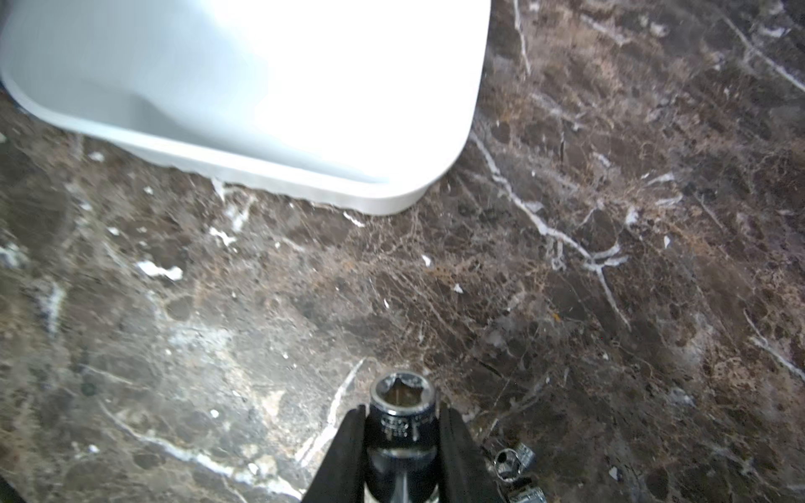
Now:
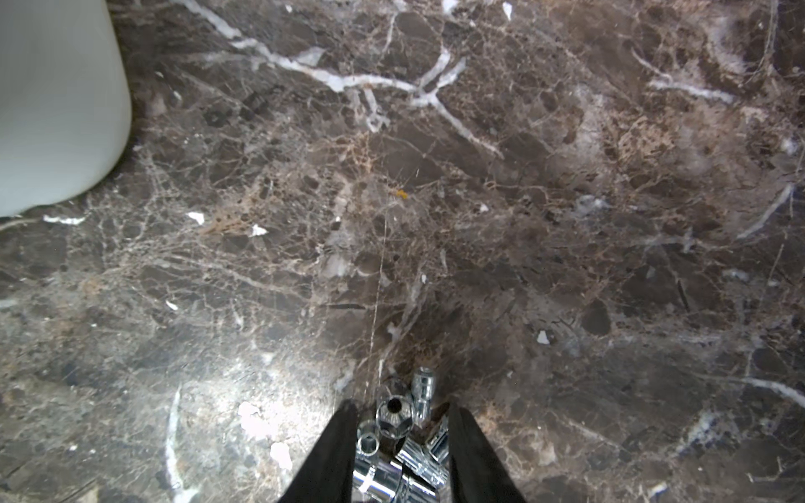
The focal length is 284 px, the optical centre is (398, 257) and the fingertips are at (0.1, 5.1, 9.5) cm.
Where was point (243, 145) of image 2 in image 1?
[472, 234]
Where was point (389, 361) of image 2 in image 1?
[501, 422]
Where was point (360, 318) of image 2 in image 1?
[495, 381]
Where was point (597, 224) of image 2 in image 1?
[681, 413]
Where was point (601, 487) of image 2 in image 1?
out of view
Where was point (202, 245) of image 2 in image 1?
[421, 278]
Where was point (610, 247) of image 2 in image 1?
[685, 435]
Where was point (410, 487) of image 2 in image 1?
out of view
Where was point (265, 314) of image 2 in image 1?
[438, 342]
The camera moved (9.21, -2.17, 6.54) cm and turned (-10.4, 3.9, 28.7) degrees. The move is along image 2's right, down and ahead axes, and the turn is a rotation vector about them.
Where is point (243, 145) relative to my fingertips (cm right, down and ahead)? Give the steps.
In image 1: (472, 234)
Lens distortion: small
With the camera's turn undone = (472, 234) rotated by (10.4, -3.9, -28.7) degrees = (422, 154)
Disparity in x = 422 - 243 = 179 px
Pixels from centre = 422 - 398 = 24 px
Depth = (focal length * move right - pixels from centre * move ahead) / disparity = (284 * 9.21 - 24 * 6.54) / 179 = (2615.64 - 156.96) / 179 = 2458.68 / 179 = 13.7 cm
Right of the camera ≈ -7.5 cm
Down from the camera ≈ -5.0 cm
Offset = (right, down, depth) - fingertips = (-7.5, -5.0, 13.7) - (0.1, 5.1, 9.5) = (-7.6, -10.1, 4.2) cm
Is that point where the fingertips would close? no
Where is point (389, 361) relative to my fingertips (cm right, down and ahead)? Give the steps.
In image 1: (501, 422)
Lens distortion: small
With the camera's turn undone = (501, 422) rotated by (10.4, -3.9, -28.7) degrees = (523, 301)
Disparity in x = 523 - 389 = 134 px
Pixels from centre = 523 - 398 = 125 px
Depth = (focal length * move right - pixels from centre * move ahead) / disparity = (284 * 9.21 - 125 * 6.54) / 134 = (2615.64 - 817.5) / 134 = 1798.14 / 134 = 13.4 cm
Right of the camera ≈ -0.4 cm
Down from the camera ≈ 4.6 cm
Offset = (right, down, depth) - fingertips = (-0.4, 4.6, 13.4) - (0.1, 5.1, 9.5) = (-0.5, -0.5, 3.9) cm
Is that point where the fingertips would close? no
